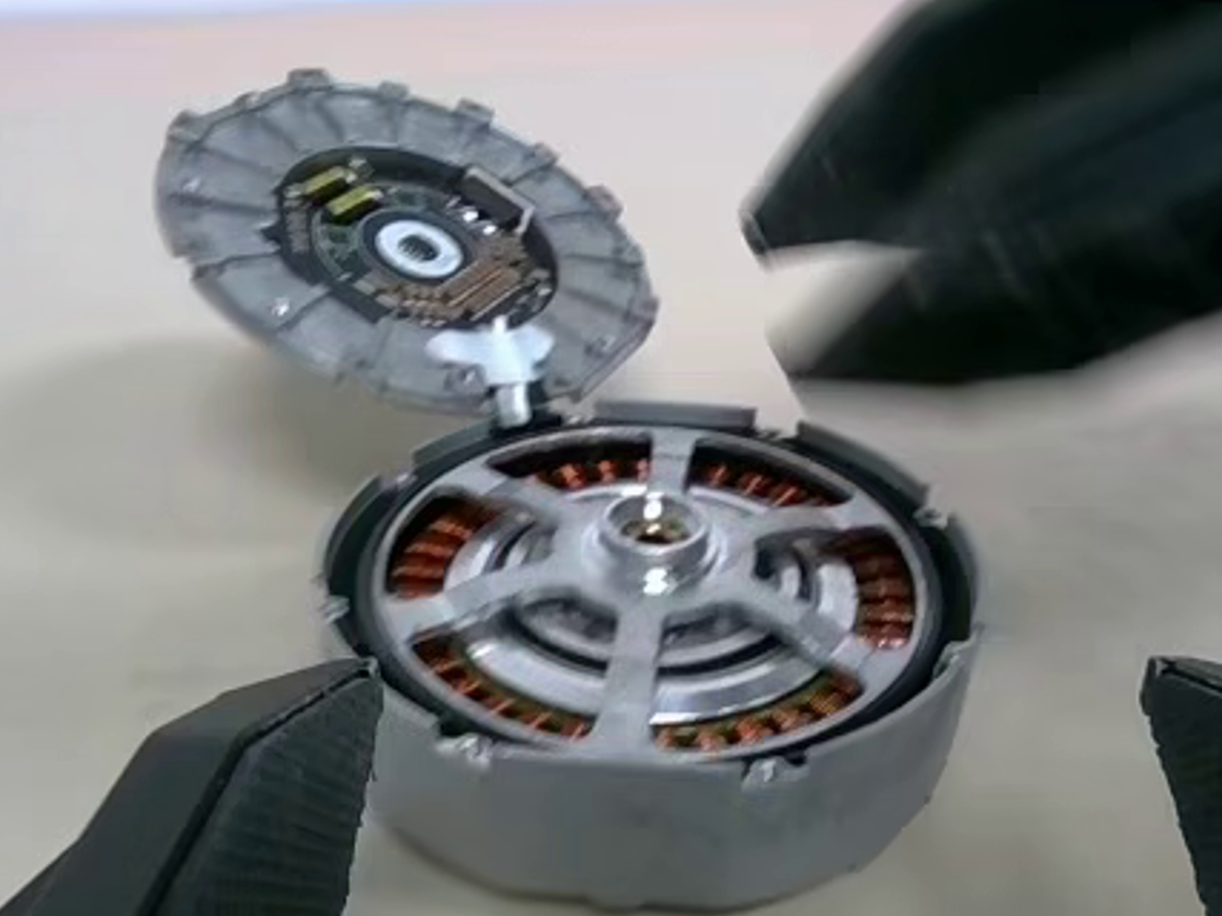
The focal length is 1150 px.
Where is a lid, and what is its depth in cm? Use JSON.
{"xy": [407, 247], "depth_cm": 20.4}
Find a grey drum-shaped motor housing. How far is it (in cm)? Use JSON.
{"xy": [714, 834], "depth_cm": 12.5}
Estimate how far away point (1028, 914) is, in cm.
13.7
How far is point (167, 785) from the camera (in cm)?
7.1
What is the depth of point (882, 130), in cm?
12.6
